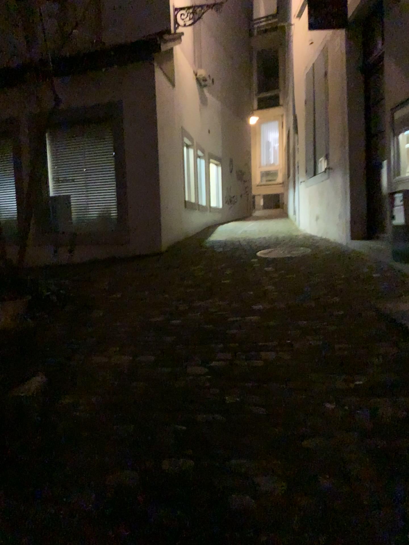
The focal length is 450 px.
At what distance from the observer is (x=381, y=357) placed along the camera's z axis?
2.39 metres

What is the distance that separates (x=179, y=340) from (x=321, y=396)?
1.04m

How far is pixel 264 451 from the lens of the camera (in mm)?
1737

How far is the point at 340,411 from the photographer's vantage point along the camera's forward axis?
6.50ft

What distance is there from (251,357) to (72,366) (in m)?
1.00

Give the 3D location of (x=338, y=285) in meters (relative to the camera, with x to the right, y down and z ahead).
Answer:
(1.15, 0.16, 3.84)

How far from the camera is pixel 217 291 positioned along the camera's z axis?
3.96m

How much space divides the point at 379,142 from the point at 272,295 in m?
2.15

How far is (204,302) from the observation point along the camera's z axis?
12.0ft

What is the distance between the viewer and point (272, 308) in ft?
11.1

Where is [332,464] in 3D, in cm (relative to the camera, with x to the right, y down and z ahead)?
(47, 73, 167)

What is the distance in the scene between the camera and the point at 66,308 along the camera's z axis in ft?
12.0

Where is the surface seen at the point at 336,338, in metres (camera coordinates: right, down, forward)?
(0.81, 0.44, 2.74)

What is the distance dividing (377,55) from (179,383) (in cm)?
403

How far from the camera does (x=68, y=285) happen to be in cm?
436

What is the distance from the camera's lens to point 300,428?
1.87 m
